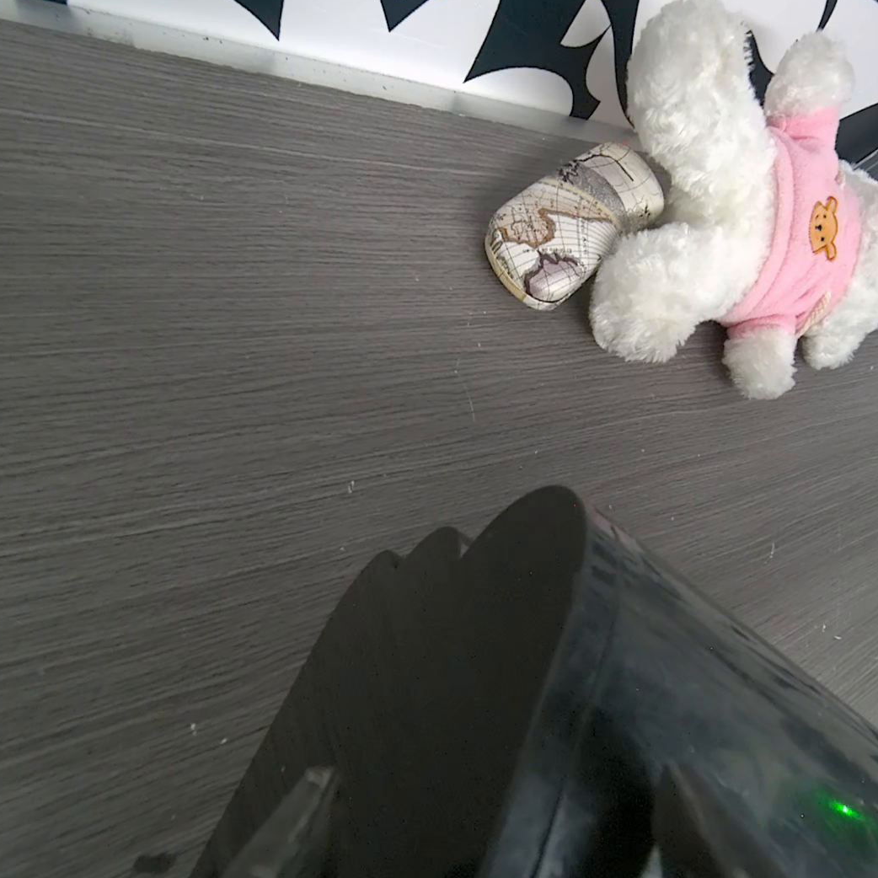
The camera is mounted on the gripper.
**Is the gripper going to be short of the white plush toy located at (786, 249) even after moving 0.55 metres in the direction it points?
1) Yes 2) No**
2

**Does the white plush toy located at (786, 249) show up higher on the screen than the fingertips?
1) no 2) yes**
2

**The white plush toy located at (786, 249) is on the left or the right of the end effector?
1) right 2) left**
1

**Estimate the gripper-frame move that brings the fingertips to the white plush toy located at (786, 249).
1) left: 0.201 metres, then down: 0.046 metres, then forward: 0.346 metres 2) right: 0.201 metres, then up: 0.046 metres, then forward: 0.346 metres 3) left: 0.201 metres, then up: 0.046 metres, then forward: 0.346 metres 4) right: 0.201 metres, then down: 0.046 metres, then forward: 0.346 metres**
2

